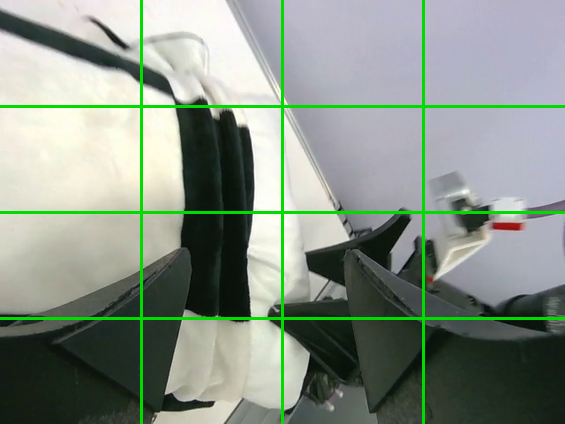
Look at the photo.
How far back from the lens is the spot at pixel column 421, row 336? about 68 mm
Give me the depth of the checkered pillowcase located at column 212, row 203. about 237 mm
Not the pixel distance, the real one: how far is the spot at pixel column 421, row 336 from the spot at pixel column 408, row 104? about 577 mm
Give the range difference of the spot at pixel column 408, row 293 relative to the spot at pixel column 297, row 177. about -541 mm
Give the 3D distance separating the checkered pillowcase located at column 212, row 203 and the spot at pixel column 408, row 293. about 167 mm
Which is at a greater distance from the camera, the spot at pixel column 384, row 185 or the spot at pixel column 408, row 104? the spot at pixel column 384, row 185
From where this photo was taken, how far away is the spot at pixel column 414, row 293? about 95 mm
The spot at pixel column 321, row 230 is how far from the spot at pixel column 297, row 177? about 110 mm
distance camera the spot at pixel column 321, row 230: about 656 mm
